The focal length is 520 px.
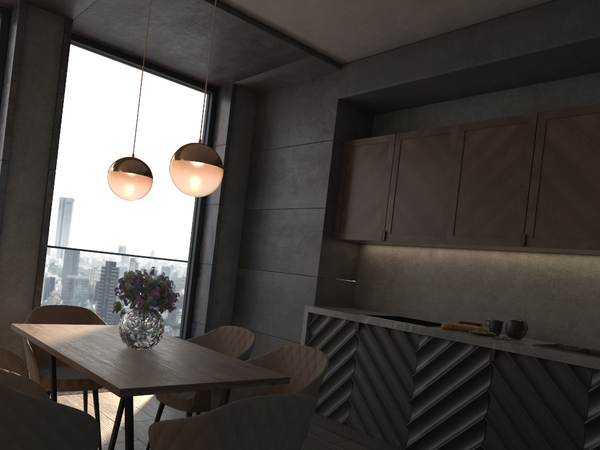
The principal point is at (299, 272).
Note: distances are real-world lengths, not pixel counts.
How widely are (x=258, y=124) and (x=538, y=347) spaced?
351cm

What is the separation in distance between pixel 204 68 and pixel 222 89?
45 centimetres

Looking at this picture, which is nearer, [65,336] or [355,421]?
[65,336]

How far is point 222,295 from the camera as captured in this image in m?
5.26

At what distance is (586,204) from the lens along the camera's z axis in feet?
10.0

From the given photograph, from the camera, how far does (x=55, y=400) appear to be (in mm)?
2773

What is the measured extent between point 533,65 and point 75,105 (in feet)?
11.8

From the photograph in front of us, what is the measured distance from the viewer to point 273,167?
16.6 ft

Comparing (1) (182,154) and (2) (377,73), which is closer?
(1) (182,154)

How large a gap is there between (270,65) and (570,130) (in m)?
2.55

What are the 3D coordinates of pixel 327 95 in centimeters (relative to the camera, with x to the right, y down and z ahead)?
(24, -157, 458)

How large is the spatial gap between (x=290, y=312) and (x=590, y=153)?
265 cm

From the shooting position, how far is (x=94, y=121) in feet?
14.9

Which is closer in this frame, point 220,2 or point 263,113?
point 220,2

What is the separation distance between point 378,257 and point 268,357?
2.03 metres

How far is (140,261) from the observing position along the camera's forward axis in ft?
16.2

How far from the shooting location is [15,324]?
2817mm

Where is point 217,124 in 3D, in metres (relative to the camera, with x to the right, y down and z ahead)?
(-0.84, -1.50, 5.26)

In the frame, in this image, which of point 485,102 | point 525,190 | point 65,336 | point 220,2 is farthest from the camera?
point 485,102

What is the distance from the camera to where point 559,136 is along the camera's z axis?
320cm

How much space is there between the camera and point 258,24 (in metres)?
3.86

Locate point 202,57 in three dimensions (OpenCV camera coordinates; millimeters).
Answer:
(-859, -1891, 4557)

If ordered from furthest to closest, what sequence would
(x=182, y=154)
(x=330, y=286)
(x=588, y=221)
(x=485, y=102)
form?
(x=330, y=286)
(x=485, y=102)
(x=588, y=221)
(x=182, y=154)
